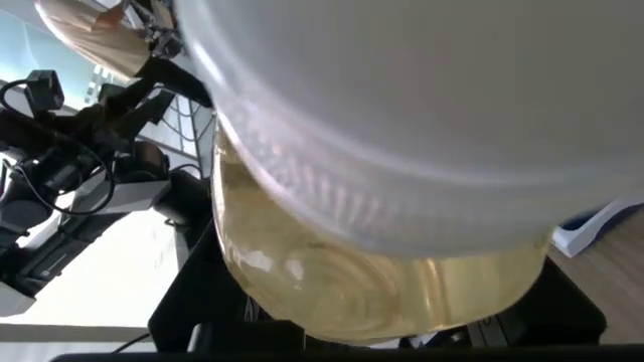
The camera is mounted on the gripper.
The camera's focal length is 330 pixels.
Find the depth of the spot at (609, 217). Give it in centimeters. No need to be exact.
That's 31 cm.
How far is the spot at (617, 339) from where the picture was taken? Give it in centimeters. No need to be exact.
About 30 cm from the camera.
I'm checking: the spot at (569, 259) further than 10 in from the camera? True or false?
true
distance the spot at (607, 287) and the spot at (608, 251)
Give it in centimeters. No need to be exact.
Looks like 4 cm.
